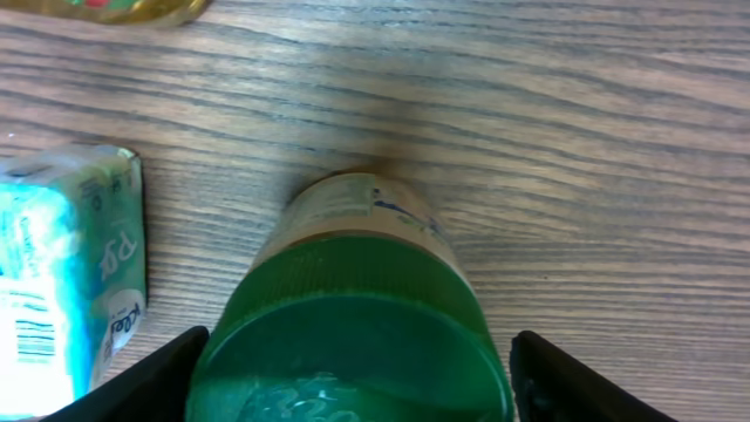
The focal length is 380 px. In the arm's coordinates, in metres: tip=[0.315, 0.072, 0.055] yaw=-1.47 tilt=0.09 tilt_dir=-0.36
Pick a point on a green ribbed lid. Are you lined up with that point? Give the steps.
Green ribbed lid: at (349, 341)
Where the gripper would land: (370, 348)
Offset right in the picture ≈ -0.005 m
Offset up in the picture ≈ 0.017 m
Picture right, in the arm's axes = (cos(yaw), sin(yaw)) = (cos(-1.47), sin(-1.47)) = (0.101, -0.995)
Picture up, in the arm's axes = (-sin(yaw), cos(yaw)) = (0.995, 0.101)
Move = offset right × picture right + offset up × picture up = -0.005 × (0.101, -0.995) + 0.017 × (0.995, 0.101) = (0.016, 0.007) m
Goal = tip + move = (0.315, 0.072) + (0.016, 0.007) = (0.331, 0.079) m
Length of the move = √(0.016² + 0.007²) = 0.017 m
Lined up (within 0.02 m)? 0.017 < 0.02, so yes
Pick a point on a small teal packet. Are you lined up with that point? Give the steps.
Small teal packet: at (72, 186)
Where the gripper would land: (370, 348)
Offset right in the picture ≈ -0.083 m
Offset up in the picture ≈ 0.036 m
Picture right, in the arm's axes = (cos(yaw), sin(yaw)) = (cos(-1.47), sin(-1.47)) = (0.101, -0.995)
Picture up, in the arm's axes = (-sin(yaw), cos(yaw)) = (0.995, 0.101)
Move = offset right × picture right + offset up × picture up = -0.083 × (0.101, -0.995) + 0.036 × (0.995, 0.101) = (0.027, 0.086) m
Goal = tip + move = (0.315, 0.072) + (0.027, 0.086) = (0.342, 0.158) m
Length of the move = √(0.027² + 0.086²) = 0.090 m
Lined up (within 0.02 m)? 0.090 ≥ 0.02, so no
